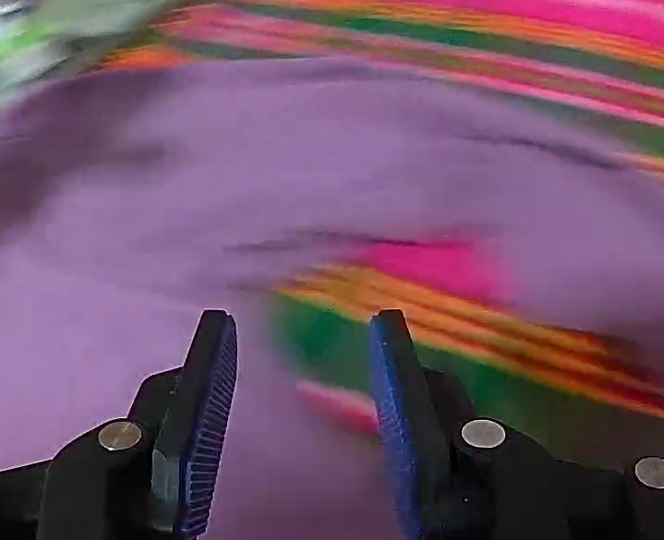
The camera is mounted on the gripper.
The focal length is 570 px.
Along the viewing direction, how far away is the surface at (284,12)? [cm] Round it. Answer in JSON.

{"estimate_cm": 47}

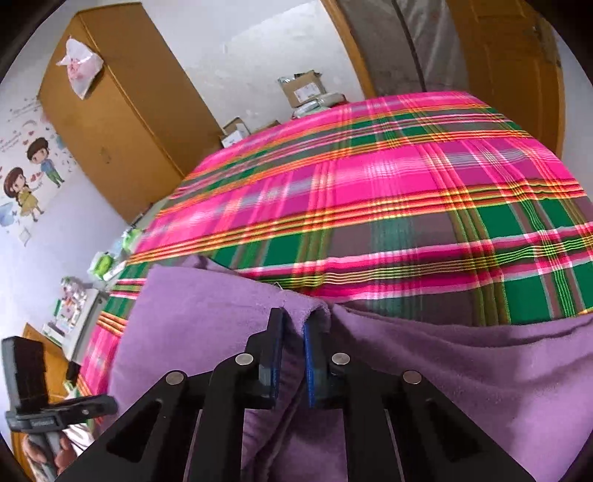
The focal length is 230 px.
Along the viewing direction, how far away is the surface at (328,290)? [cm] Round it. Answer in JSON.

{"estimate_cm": 17}

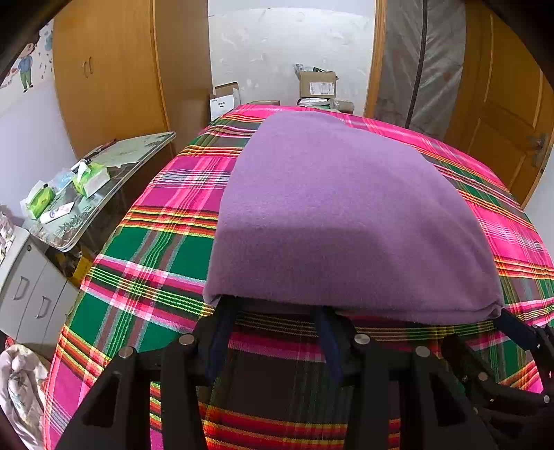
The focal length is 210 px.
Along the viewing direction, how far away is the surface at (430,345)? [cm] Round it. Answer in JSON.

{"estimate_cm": 10}

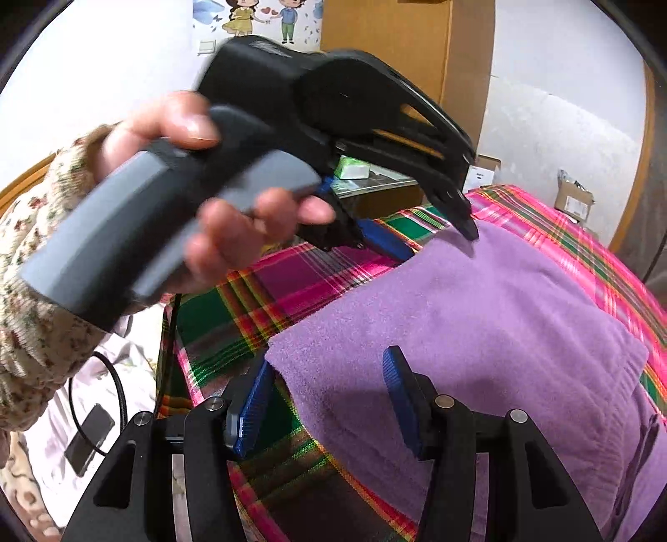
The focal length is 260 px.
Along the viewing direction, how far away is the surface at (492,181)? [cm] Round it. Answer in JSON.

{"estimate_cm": 111}

